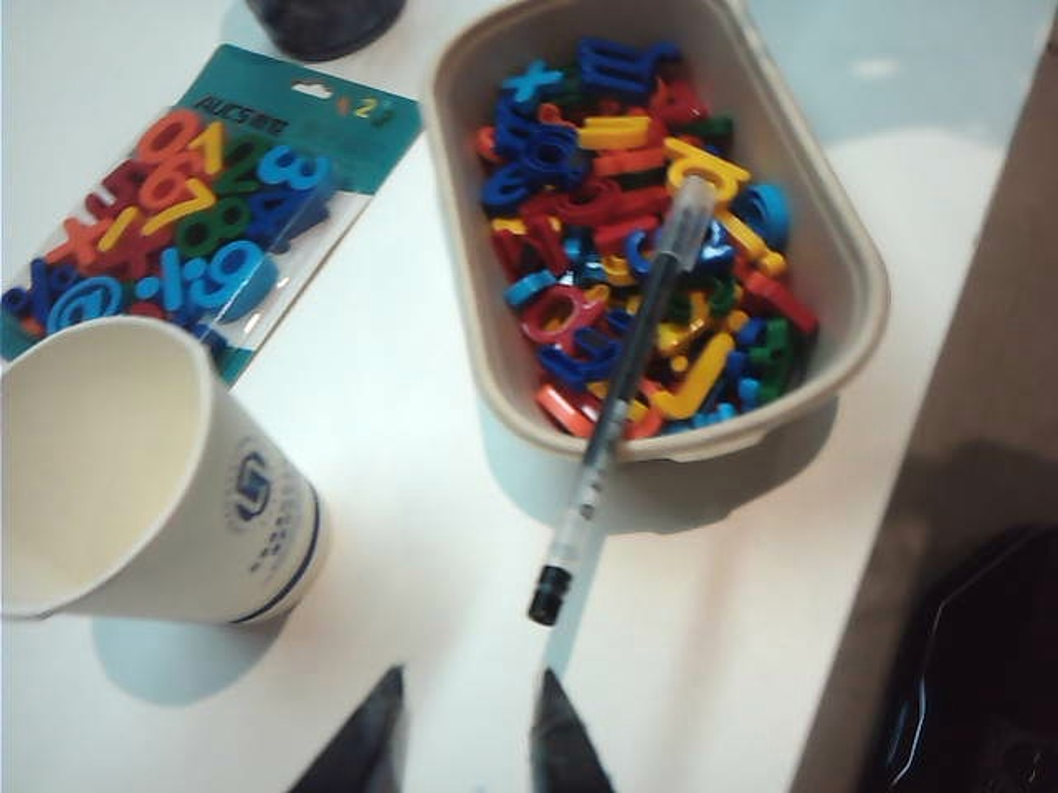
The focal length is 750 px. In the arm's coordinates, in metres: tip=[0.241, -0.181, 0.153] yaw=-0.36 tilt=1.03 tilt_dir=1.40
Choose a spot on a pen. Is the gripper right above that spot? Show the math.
Pen: at (624, 389)
Where the gripper would land: (641, 758)
Offset right in the picture ≈ 0.009 m (as if seen from straight overhead; perspective puts the point's pixel left of the landing spot)
Offset up in the picture ≈ 0.082 m
Picture right, in the arm's axes = (cos(yaw), sin(yaw)) = (cos(-0.36), sin(-0.36)) = (0.936, -0.352)
Picture up, in the arm's axes = (-sin(yaw), cos(yaw)) = (0.352, 0.936)
Move = offset right × picture right + offset up × picture up = 0.009 × (0.936, -0.352) + 0.082 × (0.352, 0.936) = (0.037, 0.074) m
New position = tip + move = (0.241, -0.181) + (0.037, 0.074) = (0.278, -0.107) m
Length of the move = √(0.037² + 0.074²) = 0.083 m
Lined up (within 0.02 m)? 0.083 ≥ 0.02, so no
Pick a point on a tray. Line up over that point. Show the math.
Tray: at (860, 273)
Where the gripper would land: (641, 758)
Offset right in the picture ≈ 0.071 m
Offset up in the picture ≈ 0.117 m
Picture right, in the arm's axes = (cos(yaw), sin(yaw)) = (cos(-0.36), sin(-0.36)) = (0.936, -0.352)
Picture up, in the arm's axes = (-sin(yaw), cos(yaw)) = (0.352, 0.936)
Move = offset right × picture right + offset up × picture up = 0.071 × (0.936, -0.352) + 0.117 × (0.352, 0.936) = (0.108, 0.085) m
New position = tip + move = (0.241, -0.181) + (0.108, 0.085) = (0.349, -0.096) m
Length of the move = √(0.108² + 0.085²) = 0.137 m
Already lined up (within 0.02 m)? 0.137 ≥ 0.02, so no
